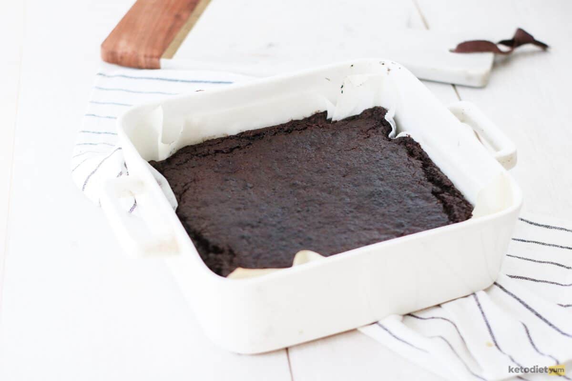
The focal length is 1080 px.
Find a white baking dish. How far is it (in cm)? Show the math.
Pixel: (336, 274)
Opposite edges: (102, 205), (519, 205)
Size in pixels = 519 - 102 = 417 px
True size ≈ 25.5 cm
Depth = focal length · true size / size in pixels = 1080 · 25.5 / 417 = 66.0 cm
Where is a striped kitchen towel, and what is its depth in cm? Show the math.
Pixel: (115, 102)
Opposite edges: (71, 169), (179, 69)
Size in pixels = √((179 - 71)² + (169 - 69)²) = 147 px
True size ≈ 11.9 cm
Depth = focal length · true size / size in pixels = 1080 · 11.9 / 147 = 87.4 cm
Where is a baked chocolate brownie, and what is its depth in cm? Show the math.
Pixel: (306, 189)
Opposite edges: (178, 201), (448, 180)
Size in pixels = √((448 - 178)² + (201 - 180)²) = 271 px
True size ≈ 17.4 cm
Depth = focal length · true size / size in pixels = 1080 · 17.4 / 271 = 69.3 cm
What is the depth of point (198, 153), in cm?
73.9
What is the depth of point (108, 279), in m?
0.711
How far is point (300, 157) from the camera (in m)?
0.728
